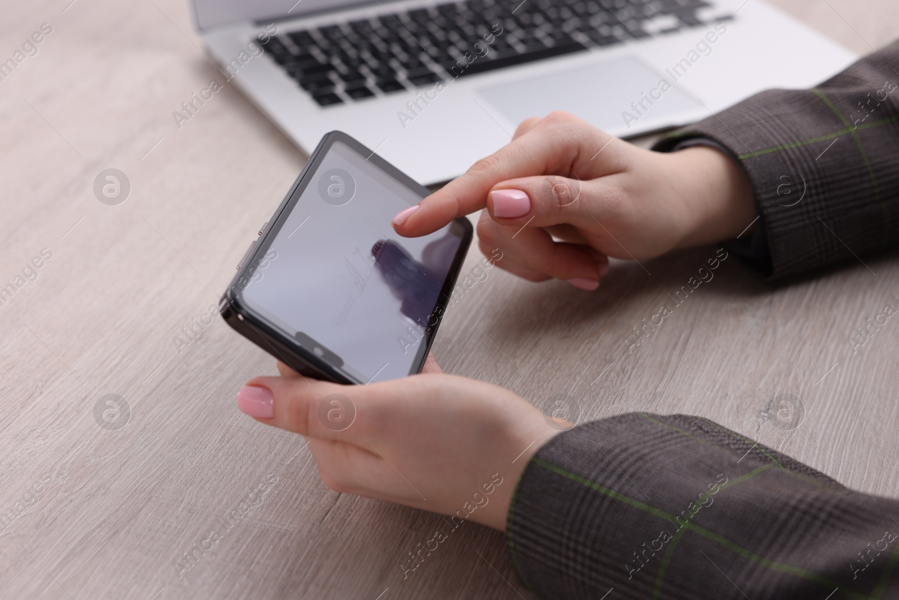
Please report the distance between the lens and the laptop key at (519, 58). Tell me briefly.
Close to 22.5 inches.
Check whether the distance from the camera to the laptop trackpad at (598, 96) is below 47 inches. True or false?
True.
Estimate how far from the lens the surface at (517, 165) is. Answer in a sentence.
It's about 16.9 inches away.
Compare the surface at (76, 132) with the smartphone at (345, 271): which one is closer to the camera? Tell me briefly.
The smartphone at (345, 271), it seems.
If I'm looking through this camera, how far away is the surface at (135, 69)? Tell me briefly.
22.6 inches or so.
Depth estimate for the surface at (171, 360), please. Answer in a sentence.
It's about 16.4 inches away.
